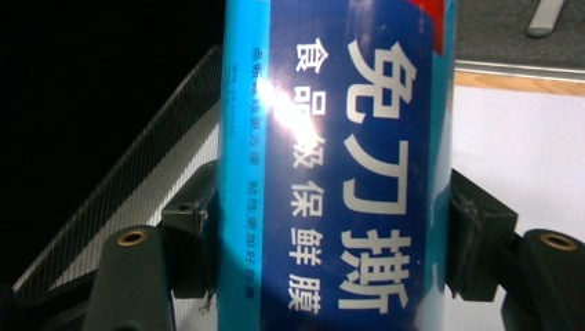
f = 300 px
the spot at <490, 182> camera range - 10.8 in.
the blue tube seen at <338, 166> depth estimate - 2.1 in.
the spot at <524, 174> z-depth - 10.6 in.
more distant of the spot at <195, 196> / the spot at <494, 148> - The spot at <494, 148>.
the spot at <431, 247> camera depth - 2.4 in.
d(the blue tube seen at <338, 166>, the spot at <524, 174>) - 11.6 in.
